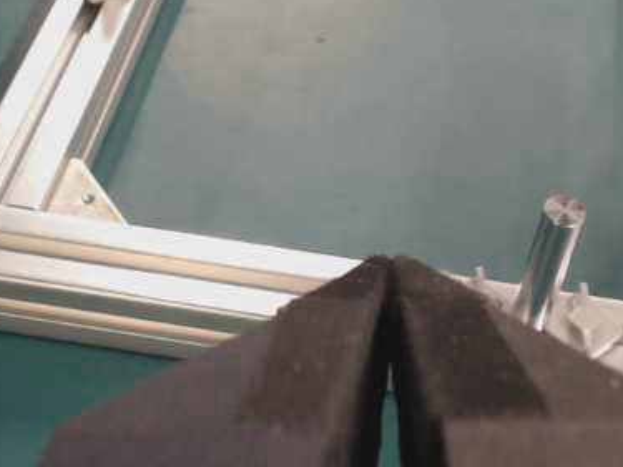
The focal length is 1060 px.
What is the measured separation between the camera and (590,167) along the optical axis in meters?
0.42

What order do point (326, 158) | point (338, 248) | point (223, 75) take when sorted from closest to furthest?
1. point (338, 248)
2. point (326, 158)
3. point (223, 75)

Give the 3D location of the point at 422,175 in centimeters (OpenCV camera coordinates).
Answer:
(4.4, -2.3, 41.3)

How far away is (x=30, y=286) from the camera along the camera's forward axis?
0.34 metres

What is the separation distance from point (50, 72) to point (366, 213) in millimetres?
132

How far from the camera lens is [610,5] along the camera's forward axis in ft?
1.62

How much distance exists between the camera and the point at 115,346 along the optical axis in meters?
0.35

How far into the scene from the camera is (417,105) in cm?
44.1

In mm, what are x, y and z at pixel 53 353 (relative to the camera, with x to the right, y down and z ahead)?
(-85, 39, 350)

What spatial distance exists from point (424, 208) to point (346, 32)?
0.11 m

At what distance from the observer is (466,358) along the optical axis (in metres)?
0.10

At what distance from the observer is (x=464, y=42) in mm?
470

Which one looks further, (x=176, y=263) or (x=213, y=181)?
(x=213, y=181)

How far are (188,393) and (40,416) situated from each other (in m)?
0.26

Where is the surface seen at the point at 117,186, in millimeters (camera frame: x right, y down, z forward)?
(-73, -18, 402)

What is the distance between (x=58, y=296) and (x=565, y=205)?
161 mm

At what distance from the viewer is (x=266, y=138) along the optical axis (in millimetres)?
423

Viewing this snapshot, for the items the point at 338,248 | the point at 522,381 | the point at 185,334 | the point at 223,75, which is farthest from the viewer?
the point at 223,75

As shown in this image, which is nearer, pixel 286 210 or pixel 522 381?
pixel 522 381

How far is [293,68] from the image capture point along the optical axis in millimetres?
452

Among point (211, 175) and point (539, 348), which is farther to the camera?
point (211, 175)

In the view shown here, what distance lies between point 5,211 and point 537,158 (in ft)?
0.67

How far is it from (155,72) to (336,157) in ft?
0.29
